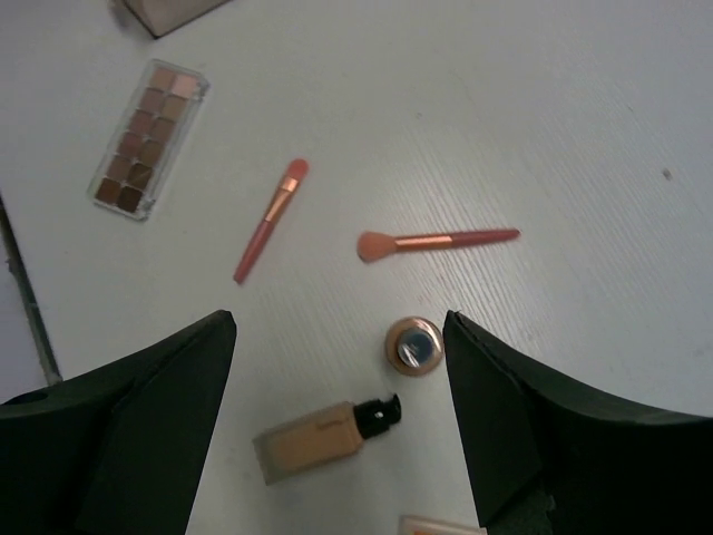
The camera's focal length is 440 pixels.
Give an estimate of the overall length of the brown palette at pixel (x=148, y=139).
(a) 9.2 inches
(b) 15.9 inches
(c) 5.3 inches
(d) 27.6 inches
(c)
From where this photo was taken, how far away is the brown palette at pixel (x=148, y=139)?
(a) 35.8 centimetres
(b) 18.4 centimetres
(a)
